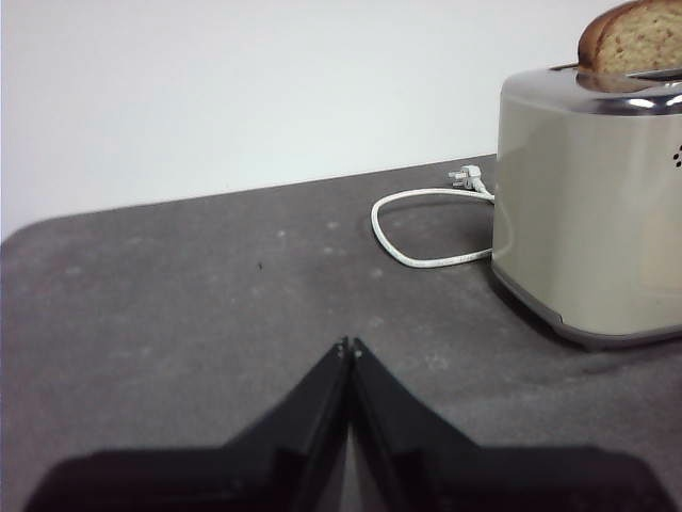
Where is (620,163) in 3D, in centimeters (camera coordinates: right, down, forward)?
(15.8, -5.4, 28.2)

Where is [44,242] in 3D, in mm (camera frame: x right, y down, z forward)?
(-400, -19, 638)

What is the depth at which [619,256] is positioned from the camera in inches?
12.10

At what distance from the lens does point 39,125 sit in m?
0.669

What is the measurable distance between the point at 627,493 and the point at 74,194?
0.805 meters

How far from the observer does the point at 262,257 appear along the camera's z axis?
546mm

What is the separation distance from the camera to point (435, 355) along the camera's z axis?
367 mm

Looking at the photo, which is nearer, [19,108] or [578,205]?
[578,205]

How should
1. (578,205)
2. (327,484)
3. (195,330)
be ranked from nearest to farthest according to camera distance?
(327,484)
(578,205)
(195,330)

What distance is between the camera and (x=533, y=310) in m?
0.376

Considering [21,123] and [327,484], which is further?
[21,123]

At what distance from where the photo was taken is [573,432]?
292 mm

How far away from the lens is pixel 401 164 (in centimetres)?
81.2

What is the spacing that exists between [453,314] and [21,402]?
0.341 metres

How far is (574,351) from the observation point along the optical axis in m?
0.357

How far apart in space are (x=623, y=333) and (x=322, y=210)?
0.415 m

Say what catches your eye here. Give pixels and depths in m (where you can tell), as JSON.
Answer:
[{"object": "white power cord", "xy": [428, 262]}, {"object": "toaster", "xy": [586, 213], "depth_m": 0.307}]

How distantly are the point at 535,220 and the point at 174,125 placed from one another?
0.554 m
